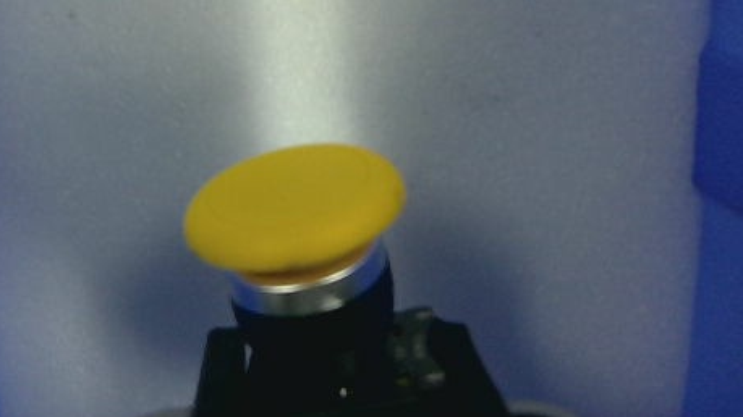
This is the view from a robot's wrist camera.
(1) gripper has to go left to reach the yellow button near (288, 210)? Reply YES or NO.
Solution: YES
